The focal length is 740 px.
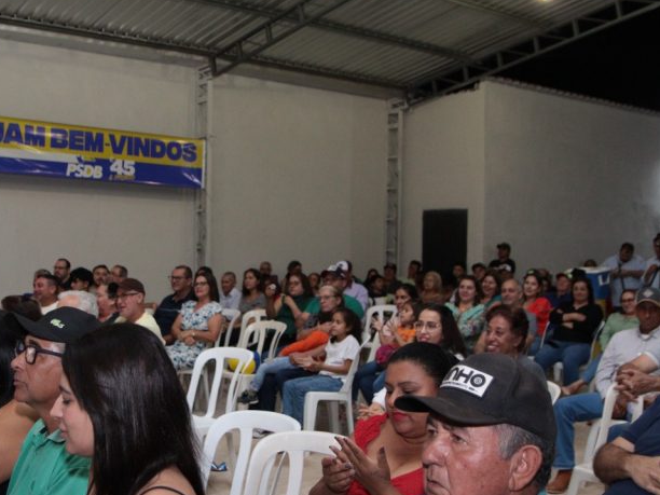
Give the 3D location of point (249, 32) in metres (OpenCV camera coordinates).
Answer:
(-1.01, -2.68, 9.26)

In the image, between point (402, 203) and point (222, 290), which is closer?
point (222, 290)

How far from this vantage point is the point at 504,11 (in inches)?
381

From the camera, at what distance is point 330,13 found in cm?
904

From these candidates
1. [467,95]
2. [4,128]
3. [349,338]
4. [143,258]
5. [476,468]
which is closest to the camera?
[476,468]

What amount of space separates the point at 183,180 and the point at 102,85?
1.53 metres

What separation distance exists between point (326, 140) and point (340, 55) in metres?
1.29

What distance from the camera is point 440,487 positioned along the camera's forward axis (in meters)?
1.28

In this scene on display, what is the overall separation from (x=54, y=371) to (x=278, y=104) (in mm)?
8986

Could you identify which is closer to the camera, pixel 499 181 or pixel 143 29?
pixel 143 29

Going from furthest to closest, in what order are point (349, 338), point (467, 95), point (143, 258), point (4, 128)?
point (467, 95) → point (143, 258) → point (4, 128) → point (349, 338)

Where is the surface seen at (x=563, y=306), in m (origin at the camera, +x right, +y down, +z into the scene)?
(1.99, 0.51, 6.64)

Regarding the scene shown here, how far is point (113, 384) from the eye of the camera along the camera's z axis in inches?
52.1

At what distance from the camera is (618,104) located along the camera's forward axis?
41.7ft

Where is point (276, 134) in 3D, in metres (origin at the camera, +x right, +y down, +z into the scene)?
(-0.77, -1.60, 10.50)

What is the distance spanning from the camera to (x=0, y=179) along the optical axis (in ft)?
26.5

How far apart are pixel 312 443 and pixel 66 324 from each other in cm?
92

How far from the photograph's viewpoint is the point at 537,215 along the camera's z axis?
1144cm

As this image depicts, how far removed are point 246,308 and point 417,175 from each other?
470cm

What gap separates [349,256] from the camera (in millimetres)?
11419

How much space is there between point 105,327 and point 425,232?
1021 centimetres

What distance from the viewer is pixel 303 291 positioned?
6968mm

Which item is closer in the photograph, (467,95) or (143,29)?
(143,29)
